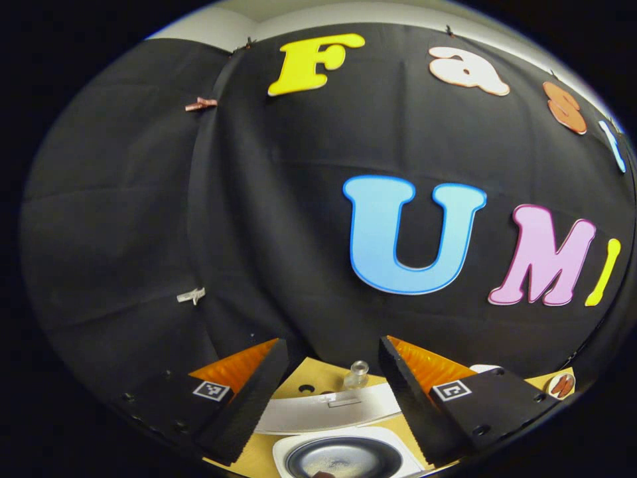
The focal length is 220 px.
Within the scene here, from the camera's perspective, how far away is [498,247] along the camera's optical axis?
38.4cm

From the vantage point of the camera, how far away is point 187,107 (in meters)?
0.48

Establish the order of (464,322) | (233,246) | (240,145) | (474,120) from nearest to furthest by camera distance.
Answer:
(474,120) → (464,322) → (240,145) → (233,246)

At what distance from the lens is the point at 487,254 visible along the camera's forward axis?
40.0 centimetres

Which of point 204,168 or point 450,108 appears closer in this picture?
point 450,108

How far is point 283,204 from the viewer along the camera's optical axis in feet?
1.83

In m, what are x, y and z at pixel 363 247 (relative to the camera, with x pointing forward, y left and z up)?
(0.521, -0.113, -0.025)

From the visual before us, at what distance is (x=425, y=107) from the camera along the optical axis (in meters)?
0.38

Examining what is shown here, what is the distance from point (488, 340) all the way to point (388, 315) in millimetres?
337

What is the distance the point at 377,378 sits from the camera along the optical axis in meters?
0.51

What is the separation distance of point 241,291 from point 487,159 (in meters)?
0.83

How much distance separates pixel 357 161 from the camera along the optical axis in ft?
1.59

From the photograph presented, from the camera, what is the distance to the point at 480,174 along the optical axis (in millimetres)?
376

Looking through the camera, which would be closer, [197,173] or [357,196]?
[357,196]

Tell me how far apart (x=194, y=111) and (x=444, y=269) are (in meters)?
0.95

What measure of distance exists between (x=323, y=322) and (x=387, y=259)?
11.20 inches

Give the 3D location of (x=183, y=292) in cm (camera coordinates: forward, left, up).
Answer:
(58.8, 45.6, -19.8)

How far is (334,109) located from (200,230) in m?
0.57

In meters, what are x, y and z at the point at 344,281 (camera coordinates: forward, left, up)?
(0.553, -0.067, -0.128)

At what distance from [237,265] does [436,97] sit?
2.610 ft

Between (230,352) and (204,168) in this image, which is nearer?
(204,168)

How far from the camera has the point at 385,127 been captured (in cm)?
43.5

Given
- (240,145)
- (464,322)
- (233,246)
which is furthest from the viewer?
(233,246)
